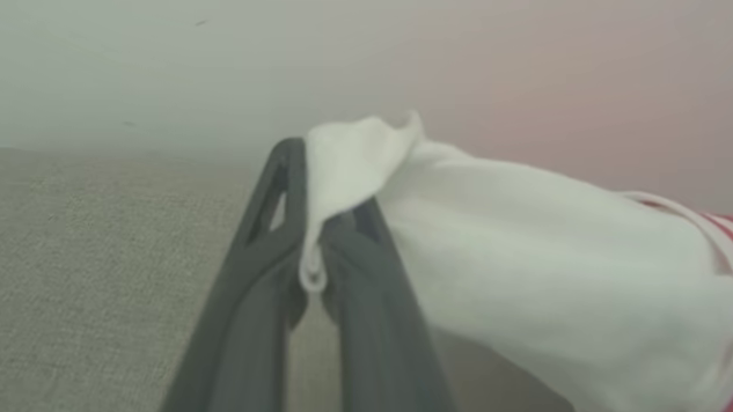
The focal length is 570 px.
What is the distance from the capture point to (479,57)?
455 millimetres

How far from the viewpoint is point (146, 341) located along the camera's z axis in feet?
0.859

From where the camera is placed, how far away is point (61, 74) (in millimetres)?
484

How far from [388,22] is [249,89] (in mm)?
135

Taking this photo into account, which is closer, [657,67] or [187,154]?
[657,67]

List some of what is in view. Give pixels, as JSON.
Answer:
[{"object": "white sleeve", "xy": [530, 281]}]

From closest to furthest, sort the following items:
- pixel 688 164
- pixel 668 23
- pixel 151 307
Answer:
pixel 151 307 < pixel 668 23 < pixel 688 164

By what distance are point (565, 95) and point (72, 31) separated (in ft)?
1.384

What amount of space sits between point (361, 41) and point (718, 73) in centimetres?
28.8

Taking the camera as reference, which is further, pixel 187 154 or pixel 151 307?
pixel 187 154

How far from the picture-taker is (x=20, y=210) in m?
0.323

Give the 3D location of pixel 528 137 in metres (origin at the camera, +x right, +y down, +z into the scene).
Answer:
(0.139, -0.060, 0.495)

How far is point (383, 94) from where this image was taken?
0.478 meters

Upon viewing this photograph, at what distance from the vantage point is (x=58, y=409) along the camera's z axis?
230mm

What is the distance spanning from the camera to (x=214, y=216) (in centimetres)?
34.9

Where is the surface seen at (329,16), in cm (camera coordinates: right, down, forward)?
(-3.0, -15.2, 44.1)

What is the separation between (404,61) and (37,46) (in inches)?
12.64

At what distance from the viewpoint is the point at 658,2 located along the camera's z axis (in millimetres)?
423
